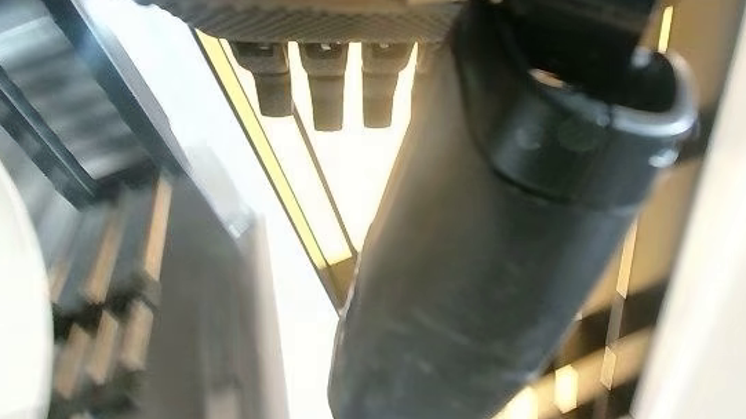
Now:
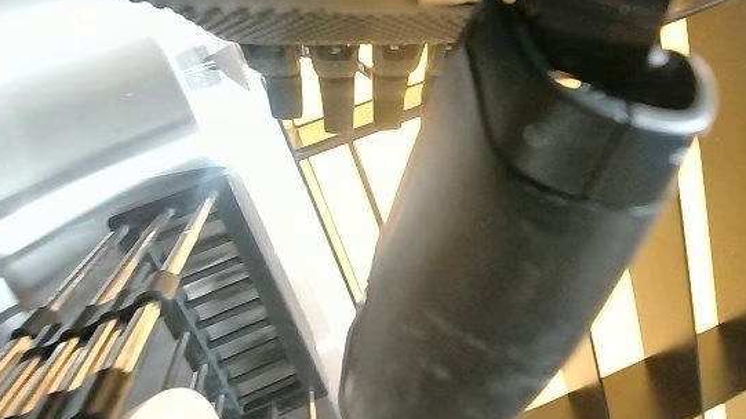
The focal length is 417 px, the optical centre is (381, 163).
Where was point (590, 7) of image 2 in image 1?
on the gripper
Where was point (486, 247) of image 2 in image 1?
on the gripper
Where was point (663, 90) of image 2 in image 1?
on the gripper
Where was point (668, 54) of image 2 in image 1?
on the gripper
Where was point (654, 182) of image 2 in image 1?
on the gripper
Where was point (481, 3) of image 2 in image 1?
on the gripper
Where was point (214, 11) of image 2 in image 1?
on the gripper
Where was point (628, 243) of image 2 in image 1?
on the gripper
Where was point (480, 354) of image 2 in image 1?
on the gripper
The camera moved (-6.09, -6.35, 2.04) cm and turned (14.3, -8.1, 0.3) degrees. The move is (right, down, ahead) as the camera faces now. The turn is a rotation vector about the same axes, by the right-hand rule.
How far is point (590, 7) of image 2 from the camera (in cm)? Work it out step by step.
Same point in image 1: it moves with the camera, so can't triangulate
Estimated depth ~ 5.2 cm
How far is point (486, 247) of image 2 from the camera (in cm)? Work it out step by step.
Same point in image 1: it moves with the camera, so can't triangulate
Estimated depth ~ 6.3 cm
